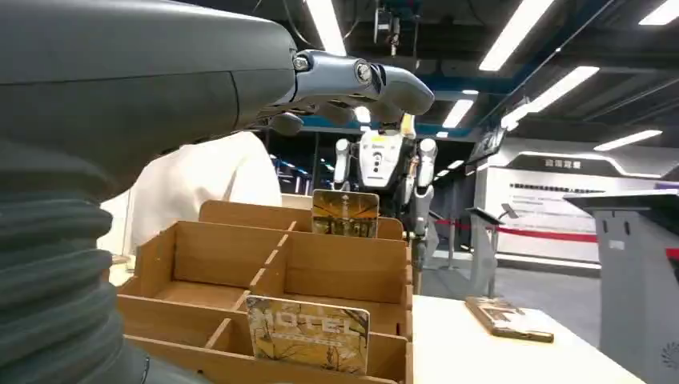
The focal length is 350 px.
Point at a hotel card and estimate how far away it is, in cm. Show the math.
Location: (308, 333)
Opposite edges: (249, 327), (368, 343)
Span in the image = √((368 - 249)² + (343 - 327)²) = 120 px
Physical span ≈ 5.3 cm
Depth = focal length × physical span / span in the image = 350 × 5.3 / 120 = 15.5 cm
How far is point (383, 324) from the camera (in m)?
0.252
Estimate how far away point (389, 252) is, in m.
0.273
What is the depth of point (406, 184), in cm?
251.1
